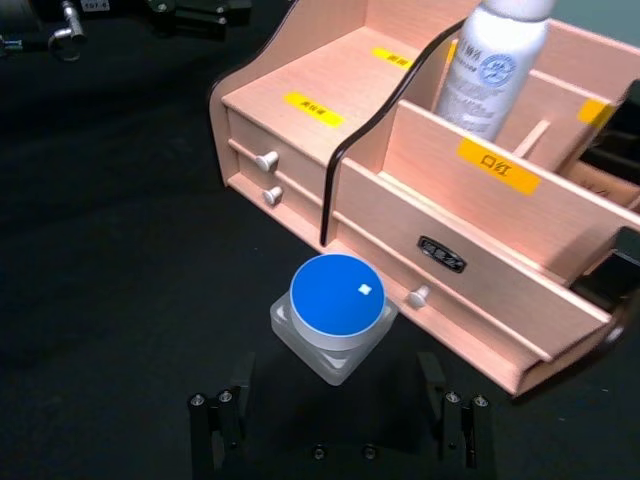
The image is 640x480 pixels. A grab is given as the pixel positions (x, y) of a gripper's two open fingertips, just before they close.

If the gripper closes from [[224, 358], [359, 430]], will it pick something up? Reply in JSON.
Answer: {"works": false, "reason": "misses"}

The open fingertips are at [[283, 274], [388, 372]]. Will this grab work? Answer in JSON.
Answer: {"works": true}

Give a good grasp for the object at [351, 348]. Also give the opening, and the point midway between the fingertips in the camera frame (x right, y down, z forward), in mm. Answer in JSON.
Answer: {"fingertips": [[290, 277], [386, 358]], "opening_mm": 79, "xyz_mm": [11, 47, 243]}

